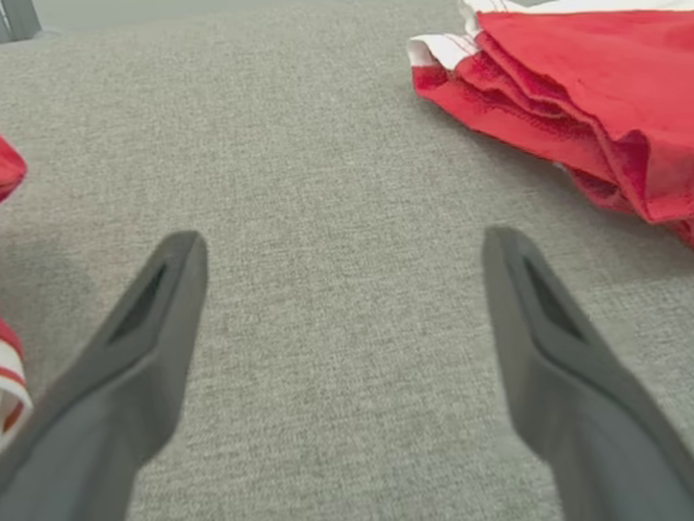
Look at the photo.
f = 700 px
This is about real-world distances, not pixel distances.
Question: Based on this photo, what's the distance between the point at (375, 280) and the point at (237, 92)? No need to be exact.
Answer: 5 inches.

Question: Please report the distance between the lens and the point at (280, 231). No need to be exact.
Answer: 10 inches.

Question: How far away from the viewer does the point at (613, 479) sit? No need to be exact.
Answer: 3 inches.

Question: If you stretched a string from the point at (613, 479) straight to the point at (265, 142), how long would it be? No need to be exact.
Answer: 9 inches.

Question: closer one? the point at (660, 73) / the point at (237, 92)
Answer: The point at (660, 73).

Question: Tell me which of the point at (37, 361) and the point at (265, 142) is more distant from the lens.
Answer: The point at (265, 142).

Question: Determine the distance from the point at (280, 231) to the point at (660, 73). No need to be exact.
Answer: 6 inches.

